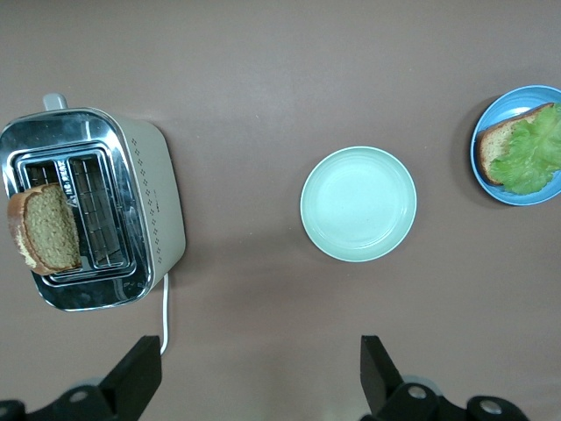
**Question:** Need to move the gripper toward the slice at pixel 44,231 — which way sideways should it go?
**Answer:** left

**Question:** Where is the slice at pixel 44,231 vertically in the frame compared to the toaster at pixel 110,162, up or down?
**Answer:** down

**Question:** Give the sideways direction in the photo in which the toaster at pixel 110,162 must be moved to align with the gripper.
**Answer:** right

